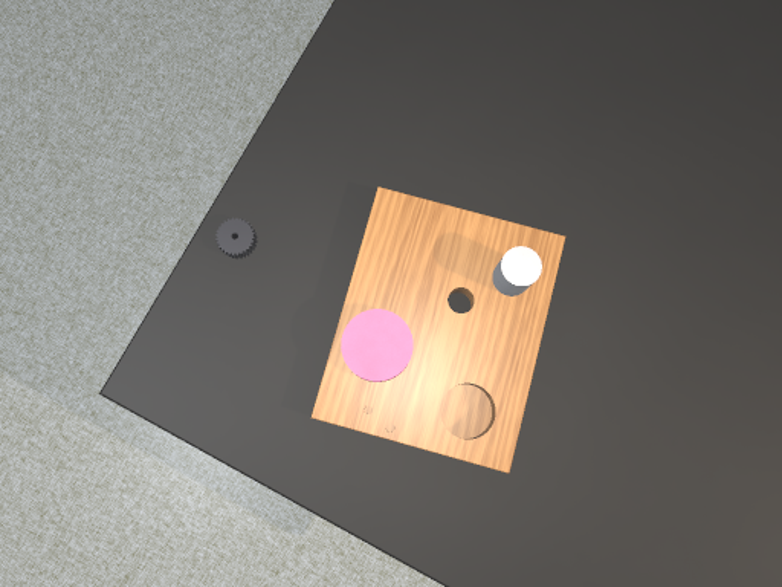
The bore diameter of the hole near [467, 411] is 4.1 centimetres.
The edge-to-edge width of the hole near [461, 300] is 2.0 centimetres.
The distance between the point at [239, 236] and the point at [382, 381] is 16.0 centimetres.
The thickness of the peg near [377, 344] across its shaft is 5.3 centimetres.
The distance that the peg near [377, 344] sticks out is 1.4 centimetres.
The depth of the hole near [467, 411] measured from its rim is 1.9 centimetres.
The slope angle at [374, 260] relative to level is 0 deg.
